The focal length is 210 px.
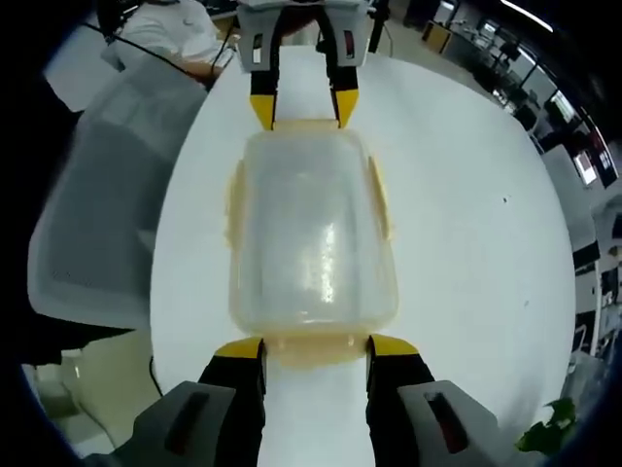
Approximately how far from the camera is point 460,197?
0.258 m

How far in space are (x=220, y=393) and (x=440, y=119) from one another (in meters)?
0.504

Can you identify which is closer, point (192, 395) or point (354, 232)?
point (192, 395)

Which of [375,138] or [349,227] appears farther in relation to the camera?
[375,138]

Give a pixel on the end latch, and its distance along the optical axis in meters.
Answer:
(316, 347), 0.112 meters

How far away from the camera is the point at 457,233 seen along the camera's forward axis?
0.788 ft

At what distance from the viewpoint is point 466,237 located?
239mm

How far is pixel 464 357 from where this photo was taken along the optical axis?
0.190 metres

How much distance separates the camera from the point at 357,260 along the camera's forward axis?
0.591ft

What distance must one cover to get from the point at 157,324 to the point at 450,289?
14.55 inches

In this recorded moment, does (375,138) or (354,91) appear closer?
(354,91)

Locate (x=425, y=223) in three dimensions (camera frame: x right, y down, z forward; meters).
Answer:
(0.144, -0.021, 0.240)

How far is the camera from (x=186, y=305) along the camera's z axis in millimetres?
192

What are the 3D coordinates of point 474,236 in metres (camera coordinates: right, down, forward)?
(0.242, -0.004, 0.241)

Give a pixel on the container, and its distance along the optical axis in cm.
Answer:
(312, 229), 18.3 cm

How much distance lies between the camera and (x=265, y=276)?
6.72 inches

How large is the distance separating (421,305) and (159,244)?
0.331 metres

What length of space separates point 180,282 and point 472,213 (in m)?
0.420

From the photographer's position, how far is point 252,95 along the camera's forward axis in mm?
142
